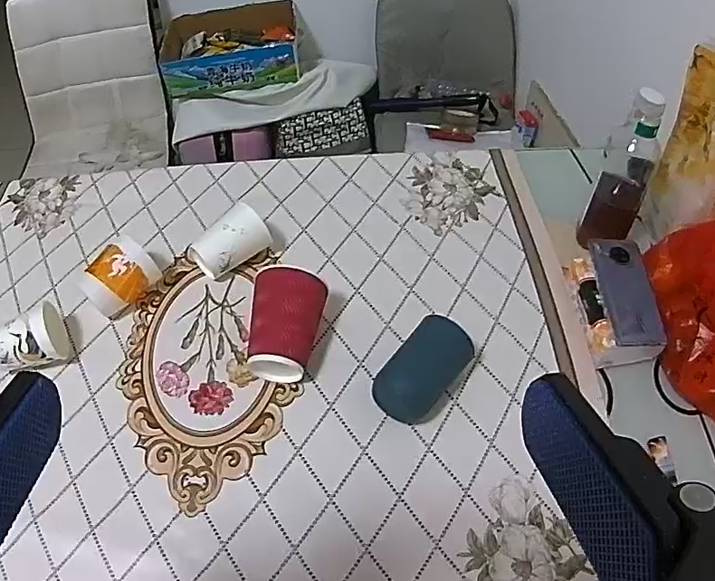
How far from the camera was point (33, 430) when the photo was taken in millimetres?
94

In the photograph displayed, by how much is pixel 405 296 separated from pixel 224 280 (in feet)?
0.76

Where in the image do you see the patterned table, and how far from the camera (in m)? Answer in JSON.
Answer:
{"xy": [295, 553], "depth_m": 0.493}

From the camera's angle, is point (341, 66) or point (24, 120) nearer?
point (341, 66)

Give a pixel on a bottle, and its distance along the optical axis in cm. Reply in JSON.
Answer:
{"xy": [634, 137], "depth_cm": 62.1}

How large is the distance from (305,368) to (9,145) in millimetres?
2133

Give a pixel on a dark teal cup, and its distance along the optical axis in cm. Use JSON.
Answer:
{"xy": [424, 367], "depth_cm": 56.1}

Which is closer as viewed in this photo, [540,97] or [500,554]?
[500,554]

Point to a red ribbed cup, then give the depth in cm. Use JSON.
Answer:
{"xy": [283, 324], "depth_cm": 58.6}

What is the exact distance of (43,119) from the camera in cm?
130.9

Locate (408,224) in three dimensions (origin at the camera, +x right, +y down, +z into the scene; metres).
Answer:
(0.072, -0.090, 0.774)

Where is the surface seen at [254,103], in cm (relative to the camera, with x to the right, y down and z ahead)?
(-24.9, -45.8, 130.4)

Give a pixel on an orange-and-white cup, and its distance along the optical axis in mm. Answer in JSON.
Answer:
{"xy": [119, 279], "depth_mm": 616}

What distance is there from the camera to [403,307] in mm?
686

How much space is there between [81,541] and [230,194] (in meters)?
0.53

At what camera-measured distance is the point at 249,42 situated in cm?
131.7

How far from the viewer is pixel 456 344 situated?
1.898 ft

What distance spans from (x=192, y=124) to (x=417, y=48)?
0.63 meters

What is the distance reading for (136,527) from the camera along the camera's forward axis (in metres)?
0.49

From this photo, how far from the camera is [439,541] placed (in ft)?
1.66

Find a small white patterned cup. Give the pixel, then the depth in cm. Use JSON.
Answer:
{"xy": [30, 336], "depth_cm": 55.6}

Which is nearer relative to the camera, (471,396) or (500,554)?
(500,554)

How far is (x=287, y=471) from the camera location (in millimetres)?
548
